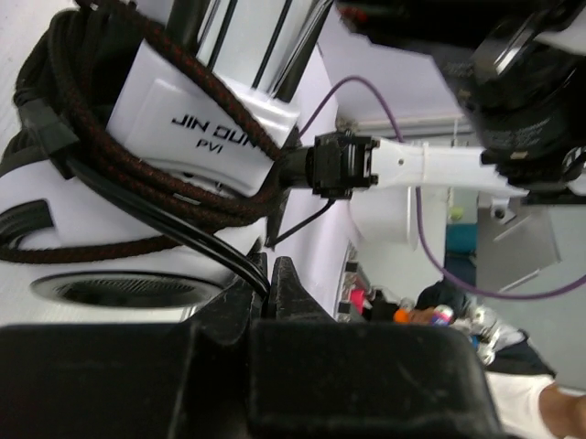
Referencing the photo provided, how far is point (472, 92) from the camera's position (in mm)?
169

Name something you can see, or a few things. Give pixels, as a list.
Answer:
- dark braided cable (111, 168)

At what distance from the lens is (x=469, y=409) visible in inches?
1.15

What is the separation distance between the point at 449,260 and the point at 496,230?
4.982 ft

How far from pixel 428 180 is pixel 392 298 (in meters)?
0.839

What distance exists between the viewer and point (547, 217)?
0.717 meters

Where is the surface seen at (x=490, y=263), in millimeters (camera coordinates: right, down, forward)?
(470, 94, 820)

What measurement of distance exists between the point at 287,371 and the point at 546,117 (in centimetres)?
20.8

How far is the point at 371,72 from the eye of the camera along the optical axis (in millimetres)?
701

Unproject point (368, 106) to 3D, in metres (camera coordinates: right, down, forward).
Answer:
(0.181, -0.256, 0.789)

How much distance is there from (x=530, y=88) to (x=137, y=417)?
0.653 feet

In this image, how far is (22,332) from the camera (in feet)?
0.111

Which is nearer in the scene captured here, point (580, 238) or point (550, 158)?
point (550, 158)

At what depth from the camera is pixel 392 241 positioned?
0.935 meters

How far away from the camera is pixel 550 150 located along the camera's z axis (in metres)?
0.205

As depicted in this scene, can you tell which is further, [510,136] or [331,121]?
[331,121]

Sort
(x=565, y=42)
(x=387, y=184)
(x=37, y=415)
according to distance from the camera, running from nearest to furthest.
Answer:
(x=37, y=415), (x=565, y=42), (x=387, y=184)

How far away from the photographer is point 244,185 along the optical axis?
12.1 centimetres
